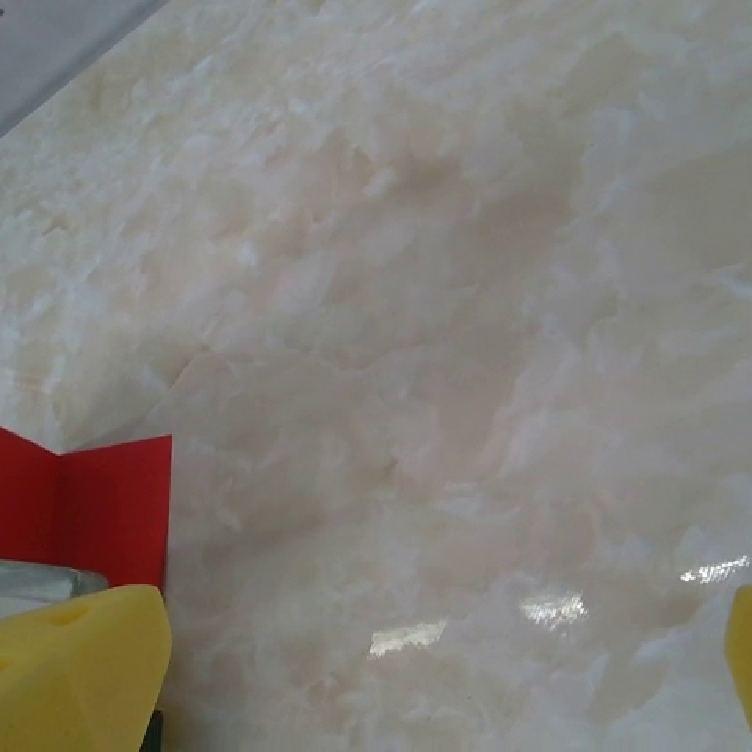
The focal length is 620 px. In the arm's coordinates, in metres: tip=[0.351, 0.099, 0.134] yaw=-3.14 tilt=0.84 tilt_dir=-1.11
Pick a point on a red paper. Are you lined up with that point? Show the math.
Red paper: at (88, 509)
Going straight down, the gripper lands at: (613, 583)
Error right in the picture ~ -0.268 m
Error up in the picture ~ 0.032 m
Picture right, in the arm's axes = (cos(yaw), sin(yaw)) = (cos(-3.14), sin(-3.14)) = (-1.000, -0.002)
Picture up, in the arm's axes = (-sin(yaw), cos(yaw)) = (0.002, -1.000)
Move = error right * picture right + error up * picture up = -0.268 * (-1.000, -0.002) + 0.032 * (0.002, -1.000) = (0.268, -0.031) m
New position = tip + move = (0.351, 0.099) + (0.268, -0.031) = (0.619, 0.068) m
Distance to move = sqrt(0.268**2 + (-0.031)**2) = 0.270 m
Lined up (within 0.02 m)? 0.270 >= 0.02, so no
